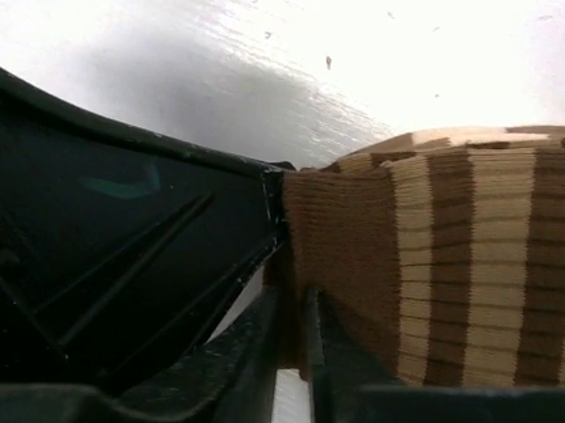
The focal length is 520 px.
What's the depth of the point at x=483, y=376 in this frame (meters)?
Approx. 0.140 meters.

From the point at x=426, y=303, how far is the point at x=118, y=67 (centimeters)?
Approx. 13.3 centimeters.

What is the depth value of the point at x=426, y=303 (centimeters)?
Approx. 14.0 centimeters.

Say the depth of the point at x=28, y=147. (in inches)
Approx. 3.7 inches.

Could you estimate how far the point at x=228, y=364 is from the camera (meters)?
Approx. 0.090 meters.

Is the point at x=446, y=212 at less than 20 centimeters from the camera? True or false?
True.

